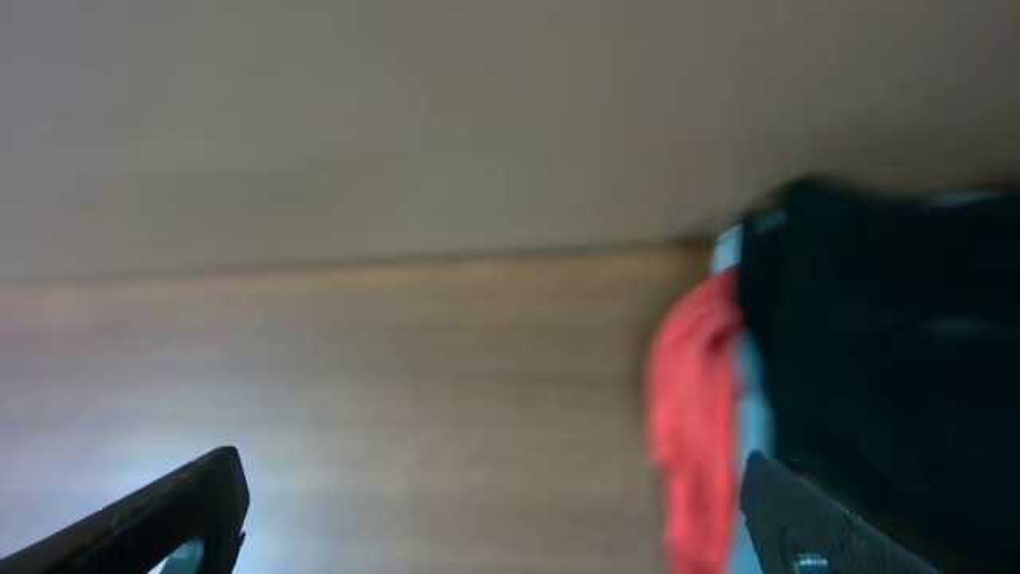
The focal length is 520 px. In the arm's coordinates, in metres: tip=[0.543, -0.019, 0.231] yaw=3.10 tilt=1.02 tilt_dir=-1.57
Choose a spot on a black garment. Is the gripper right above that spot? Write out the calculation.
Black garment: pixel (893, 321)
Spot straight below the gripper: below the image
Error right in the image ≈ 0.203 m
Error up in the image ≈ 0.121 m
Image right, in the arm's axes = (cos(yaw), sin(yaw)) = (cos(3.10), sin(3.10)) = (-0.999, 0.042)
Image up, in the arm's axes = (-sin(yaw), cos(yaw)) = (-0.042, -0.999)
Move = error right · image right + error up · image up = 0.203 · (-0.999, 0.042) + 0.121 · (-0.042, -0.999) = (-0.208, -0.112) m
New position = tip + move = (0.543, -0.019) + (-0.208, -0.112) = (0.335, -0.131) m
Length of the move = √((-0.208)² + (-0.112)²) = 0.236 m
Lined up (within 0.02 m)? 0.236 ≥ 0.02, so no
